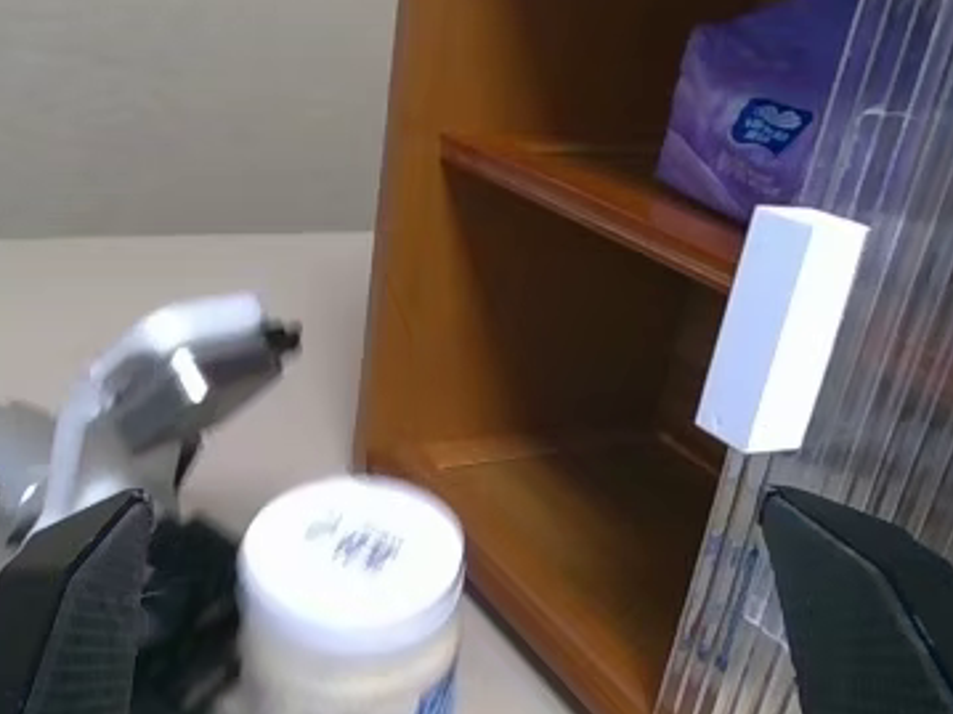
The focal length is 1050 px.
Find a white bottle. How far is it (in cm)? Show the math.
Pixel: (349, 558)
Endpoints: (242, 663), (455, 663)
Apparent span = 455 - 242 = 213 px
Actual span ≈ 5.7 cm
Depth = focal length · actual span / apparent span = 1050 · 5.7 / 213 = 28.1 cm
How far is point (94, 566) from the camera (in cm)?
9.2
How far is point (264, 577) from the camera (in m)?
0.271
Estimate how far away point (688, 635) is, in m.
0.319
